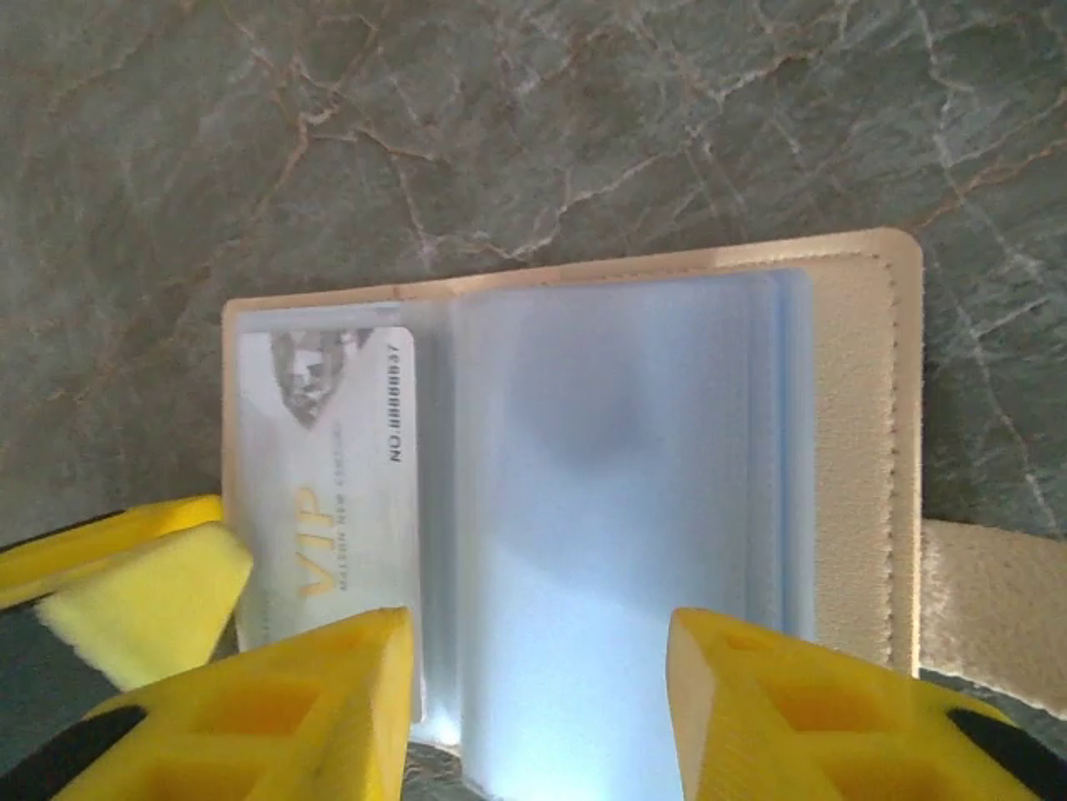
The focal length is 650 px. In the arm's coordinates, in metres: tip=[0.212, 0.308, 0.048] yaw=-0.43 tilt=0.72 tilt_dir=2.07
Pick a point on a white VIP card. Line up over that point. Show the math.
White VIP card: at (327, 513)
Spot straight below the gripper: (615, 596)
Gap right in the picture ~ -0.072 m
Gap up in the picture ~ 0.006 m
Picture right, in the arm's axes = (cos(yaw), sin(yaw)) = (cos(-0.43), sin(-0.43)) = (0.909, -0.417)
Picture up, in the arm's axes = (-sin(yaw), cos(yaw)) = (0.417, 0.909)
Move = gap right * picture right + gap up * picture up = -0.072 * (0.909, -0.417) + 0.006 * (0.417, 0.909) = (-0.063, 0.035) m
New position = tip + move = (0.212, 0.308) + (-0.063, 0.035) = (0.149, 0.343) m
Length of the move = sqrt((-0.063)**2 + 0.035**2) = 0.072 m
Lined up already (within 0.02 m)? 0.072 >= 0.02, so no
